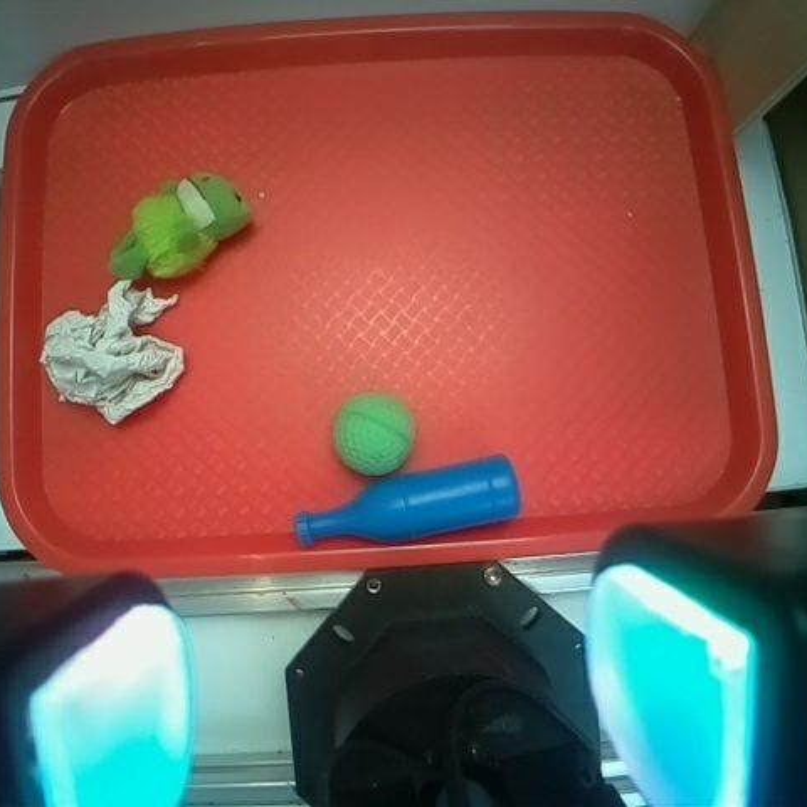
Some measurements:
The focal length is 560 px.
Check whether the width of the teal knitted ball is under 28 mm. (yes/no)
no

What's the range from the camera to the teal knitted ball? [mm]
around 270 mm

Can you tell how far the blue bottle-shaped toy at (412, 501) is from the camera? [mm]
around 265 mm

Wider than 19 mm? I mean the blue bottle-shaped toy at (412, 501). (yes/no)
yes

How far is the white paper from where the picture was taken? [mm]
around 275 mm

What's the distance to the red tray from the camera position? [mm]
around 304 mm

Where along the depth axis is the fuzzy yellow-green plush toy at (182, 226), counting from the camera? [mm]
around 272 mm

